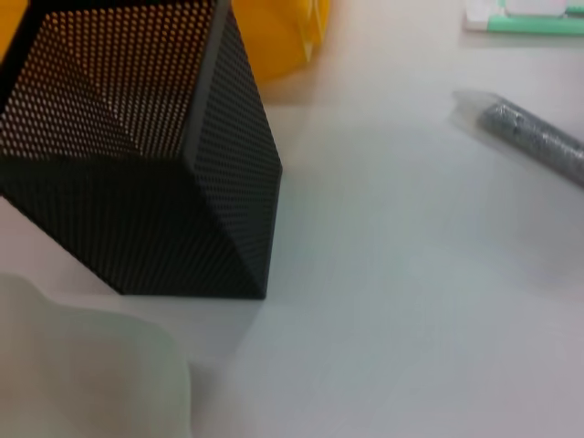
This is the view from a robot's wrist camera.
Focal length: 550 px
<question>What distance is the spot at (355, 365) from the camera at?
A: 38.0 cm
B: 22.6 cm</question>
<answer>B</answer>
<question>Along the viewing direction, how far away is the spot at (367, 133)?
A: 17.7 cm
B: 27.9 cm
C: 69.1 cm
D: 43.9 cm</question>
<answer>B</answer>
<question>What is the true 3D distance from the spot at (390, 234) to the art knife at (538, 143)?
A: 4.7 cm
B: 12.3 cm
C: 19.9 cm
D: 7.6 cm</question>
<answer>D</answer>
<question>How far is the art knife at (538, 143) from me, looking through this camera?
A: 10.1 cm
B: 24.7 cm
C: 15.8 cm
D: 38.6 cm</question>
<answer>B</answer>
<question>Please report the distance between the lens and the spot at (416, 172).
A: 26.3 cm
B: 17.1 cm</question>
<answer>A</answer>
<question>If I'm looking through this camera, how far away is the spot at (67, 312)?
A: 78.3 cm
B: 31.1 cm
C: 49.4 cm
D: 19.6 cm</question>
<answer>D</answer>
<question>For this image, determine the depth of the spot at (234, 408).
A: 10.5 cm
B: 22.6 cm</question>
<answer>B</answer>
<question>How far from the camera would you say the spot at (390, 234) is?
A: 25.0 cm
B: 48.4 cm</question>
<answer>A</answer>
